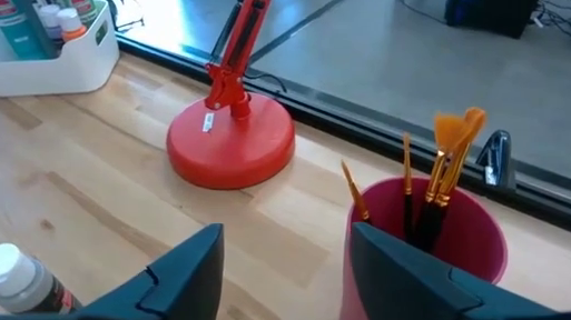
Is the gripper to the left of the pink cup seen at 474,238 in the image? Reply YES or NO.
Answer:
YES
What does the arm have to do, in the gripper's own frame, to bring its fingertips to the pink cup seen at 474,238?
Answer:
right by 4.1 inches, down by 1.7 inches and forward by 2.9 inches
